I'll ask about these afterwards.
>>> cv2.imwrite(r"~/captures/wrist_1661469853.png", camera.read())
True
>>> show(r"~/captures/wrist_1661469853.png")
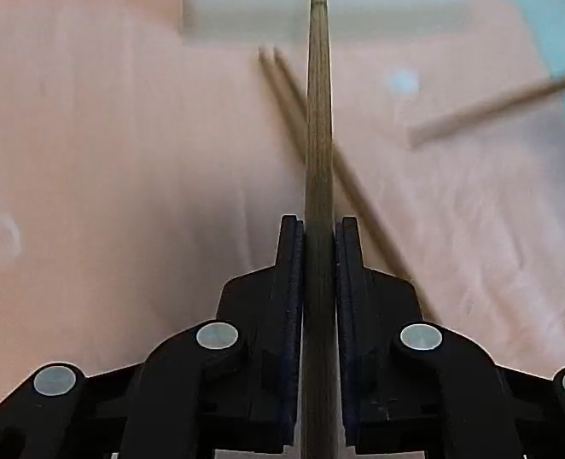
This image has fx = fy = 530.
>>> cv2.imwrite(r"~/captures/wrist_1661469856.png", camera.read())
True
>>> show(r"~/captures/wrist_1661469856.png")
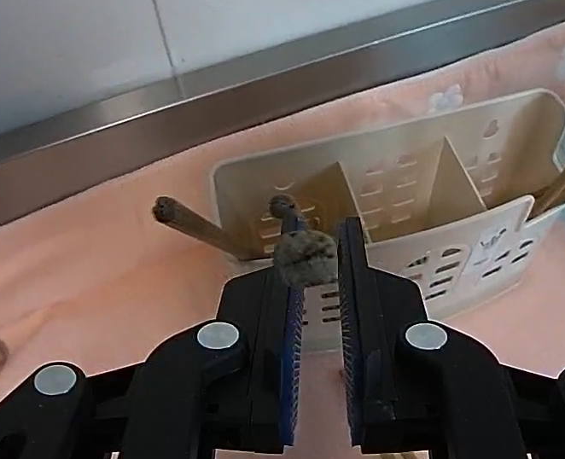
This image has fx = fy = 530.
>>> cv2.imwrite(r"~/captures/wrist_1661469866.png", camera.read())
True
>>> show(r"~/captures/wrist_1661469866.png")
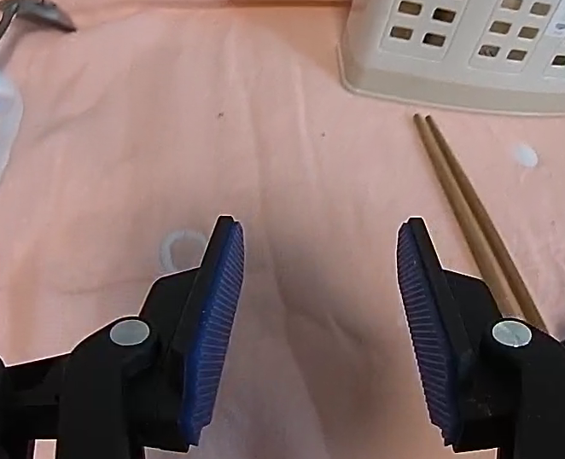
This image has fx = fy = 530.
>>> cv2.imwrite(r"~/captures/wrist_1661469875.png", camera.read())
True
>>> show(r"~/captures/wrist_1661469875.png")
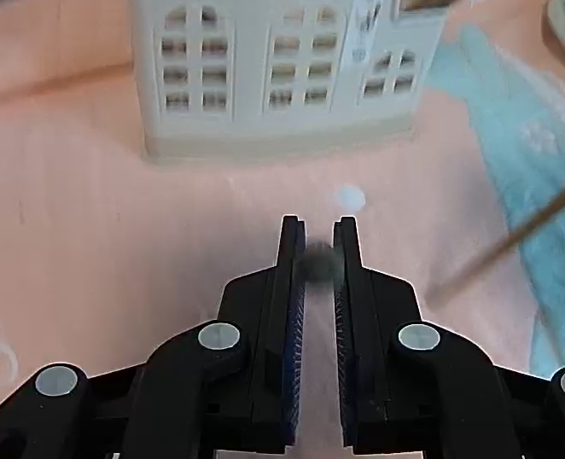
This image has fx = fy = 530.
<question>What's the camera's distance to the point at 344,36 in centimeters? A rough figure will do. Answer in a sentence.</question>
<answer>The distance between the lens and the point at 344,36 is 27 cm.</answer>
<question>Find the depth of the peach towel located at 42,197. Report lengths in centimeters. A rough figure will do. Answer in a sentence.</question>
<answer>From the viewpoint of this photo, the peach towel located at 42,197 is 31 cm away.</answer>
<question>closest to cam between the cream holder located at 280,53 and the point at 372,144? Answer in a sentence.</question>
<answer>In the depth comparison of the cream holder located at 280,53 and the point at 372,144, the closer one is the cream holder located at 280,53.</answer>
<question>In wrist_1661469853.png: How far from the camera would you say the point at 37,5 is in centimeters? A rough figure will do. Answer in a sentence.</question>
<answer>The z-distance from the camera to the point at 37,5 is 30 cm.</answer>
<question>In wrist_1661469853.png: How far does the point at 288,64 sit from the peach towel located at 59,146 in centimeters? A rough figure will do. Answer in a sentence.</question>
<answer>As the crow flies, the peach towel located at 59,146 to the point at 288,64 is 13 cm.</answer>
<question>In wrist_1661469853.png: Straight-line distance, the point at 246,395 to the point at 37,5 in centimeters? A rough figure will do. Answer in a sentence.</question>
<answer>The segment joining the point at 246,395 and the point at 37,5 has a length of 32 cm.</answer>
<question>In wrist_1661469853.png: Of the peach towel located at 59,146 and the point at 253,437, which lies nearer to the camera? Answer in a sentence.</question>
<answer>Comparing the peach towel located at 59,146 with the point at 253,437, the nearer to the camera is the point at 253,437.</answer>
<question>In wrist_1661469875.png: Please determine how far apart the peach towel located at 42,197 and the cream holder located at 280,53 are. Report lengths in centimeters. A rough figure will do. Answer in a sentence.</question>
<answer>Measured in 3D, the distance from the peach towel located at 42,197 to the cream holder located at 280,53 is 17 cm.</answer>
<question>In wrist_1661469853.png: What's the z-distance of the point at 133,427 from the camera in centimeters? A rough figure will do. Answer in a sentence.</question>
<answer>Along the camera's viewing axis, the point at 133,427 is 7 cm out.</answer>
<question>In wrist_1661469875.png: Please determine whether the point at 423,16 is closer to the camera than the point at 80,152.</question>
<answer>Yes</answer>
